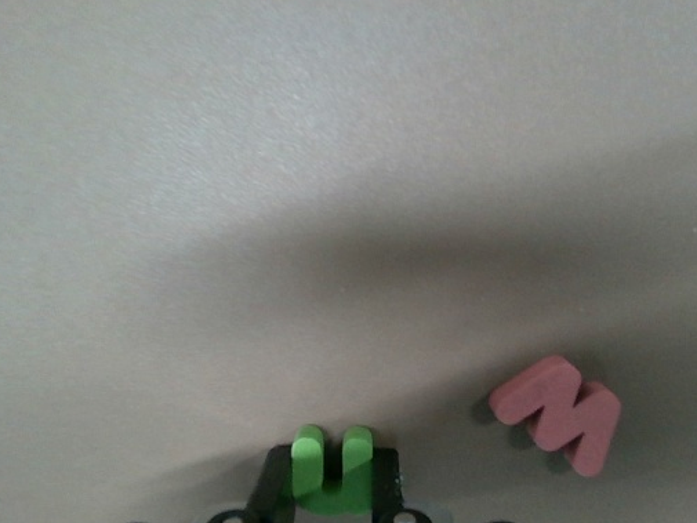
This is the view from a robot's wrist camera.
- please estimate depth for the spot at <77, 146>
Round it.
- 6 inches
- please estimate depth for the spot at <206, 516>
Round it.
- 6 inches
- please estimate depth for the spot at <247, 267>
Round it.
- 6 inches
